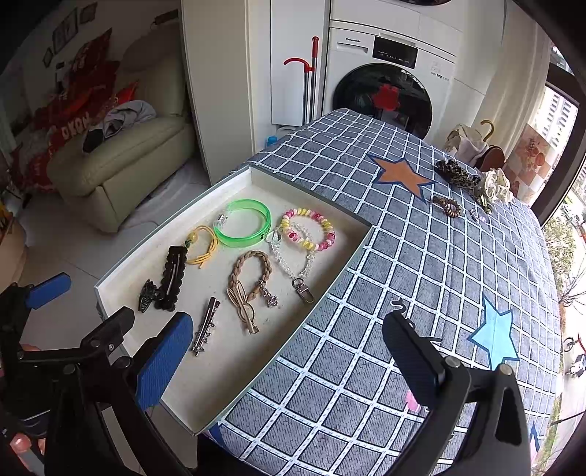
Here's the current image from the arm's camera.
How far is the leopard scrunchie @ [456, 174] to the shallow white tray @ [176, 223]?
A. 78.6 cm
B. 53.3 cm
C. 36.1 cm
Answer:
B. 53.3 cm
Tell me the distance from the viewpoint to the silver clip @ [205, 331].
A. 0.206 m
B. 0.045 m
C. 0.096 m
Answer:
A. 0.206 m
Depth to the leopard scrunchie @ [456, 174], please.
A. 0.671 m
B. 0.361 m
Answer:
B. 0.361 m
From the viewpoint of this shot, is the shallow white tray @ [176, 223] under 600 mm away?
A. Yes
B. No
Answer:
A. Yes
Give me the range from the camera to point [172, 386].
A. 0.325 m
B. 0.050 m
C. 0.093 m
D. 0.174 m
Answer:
D. 0.174 m
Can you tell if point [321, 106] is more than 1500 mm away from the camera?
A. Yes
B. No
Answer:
B. No
